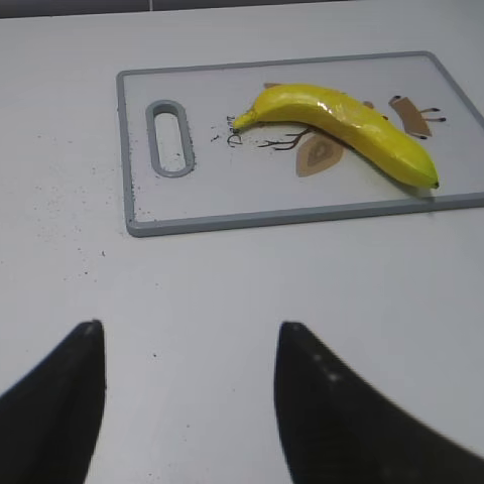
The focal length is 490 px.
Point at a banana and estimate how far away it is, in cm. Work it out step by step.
Location: (325, 108)
Endpoints: (255, 100), (429, 155)
Size in the image = sqrt((429 - 255)^2 + (155 - 100)^2) = 182 px
Real size: about 16.3 cm
Depth = focal length * real size / size in the image = 490 * 16.3 / 182 = 43.9 cm
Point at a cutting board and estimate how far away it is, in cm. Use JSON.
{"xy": [195, 178], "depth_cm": 45.2}
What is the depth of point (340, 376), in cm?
9.1
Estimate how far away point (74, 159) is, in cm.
47.6
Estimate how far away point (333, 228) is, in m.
0.42
